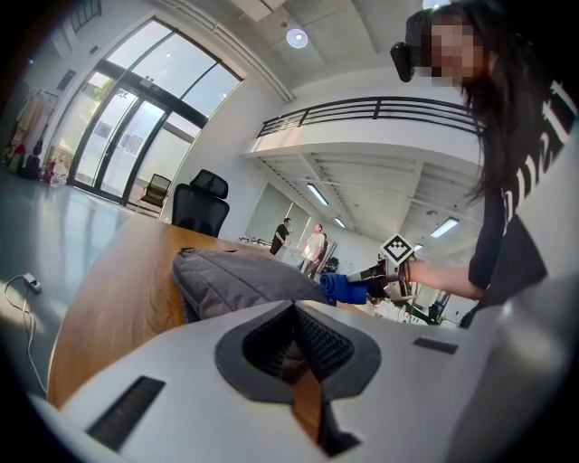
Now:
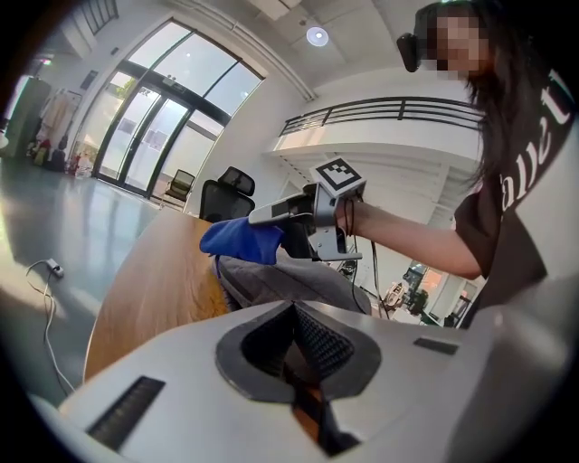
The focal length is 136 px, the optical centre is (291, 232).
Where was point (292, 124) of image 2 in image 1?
[270, 125]
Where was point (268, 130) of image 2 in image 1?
[245, 132]
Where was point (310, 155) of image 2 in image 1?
[288, 156]
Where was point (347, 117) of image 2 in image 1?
[324, 117]
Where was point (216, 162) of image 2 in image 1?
[192, 165]
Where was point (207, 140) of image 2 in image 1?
[184, 143]
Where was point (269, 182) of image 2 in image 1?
[247, 184]
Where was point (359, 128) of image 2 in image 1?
[334, 128]
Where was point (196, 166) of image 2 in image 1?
[173, 170]
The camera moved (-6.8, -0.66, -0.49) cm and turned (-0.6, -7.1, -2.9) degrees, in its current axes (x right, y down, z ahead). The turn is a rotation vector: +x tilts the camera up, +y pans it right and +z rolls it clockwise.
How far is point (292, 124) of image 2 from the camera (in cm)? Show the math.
Same point in image 1: (270, 125)
Lens distortion: too large to triangulate
Estimated depth: about 325.7 cm
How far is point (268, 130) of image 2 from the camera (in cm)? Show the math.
Same point in image 1: (245, 132)
Lens distortion: too large to triangulate
Estimated depth: about 330.5 cm
